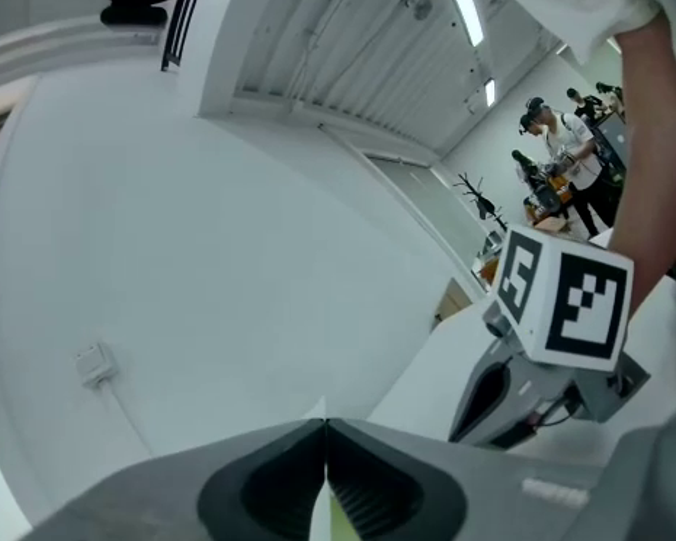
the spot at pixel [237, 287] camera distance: 591 mm.
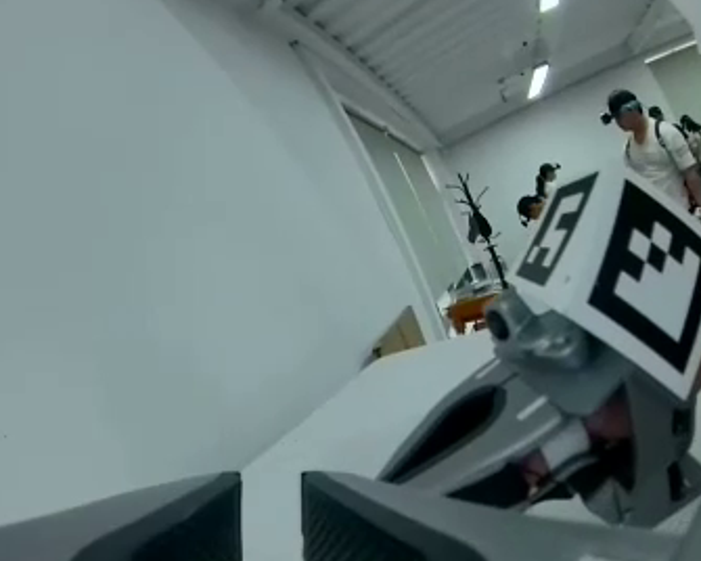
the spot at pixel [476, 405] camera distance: 163 mm.
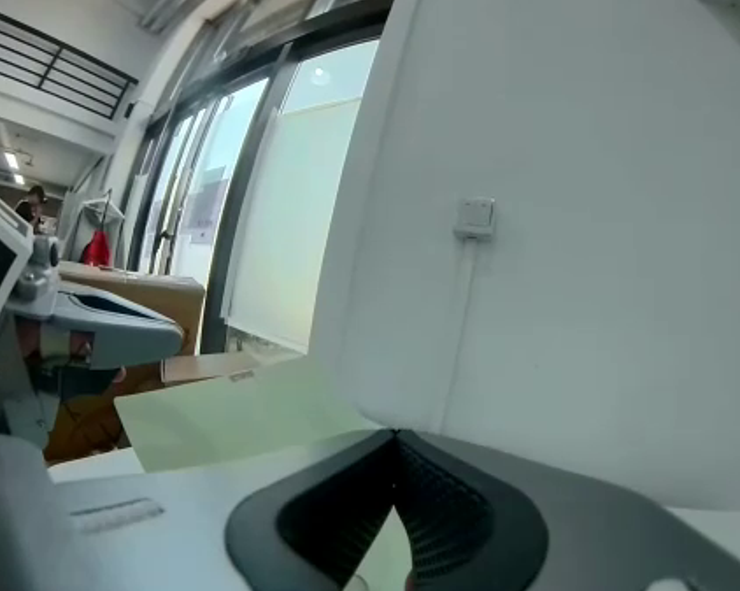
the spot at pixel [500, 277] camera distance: 510 mm.
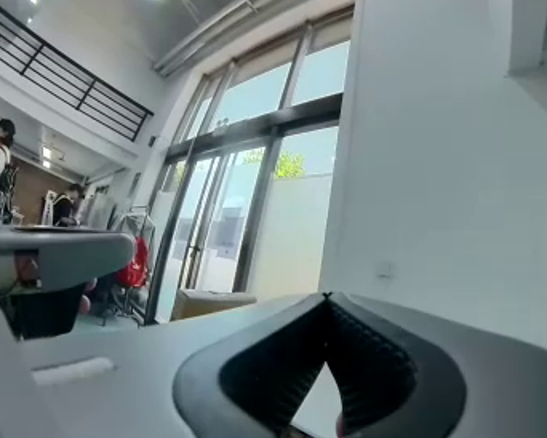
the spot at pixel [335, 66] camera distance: 2263 mm.
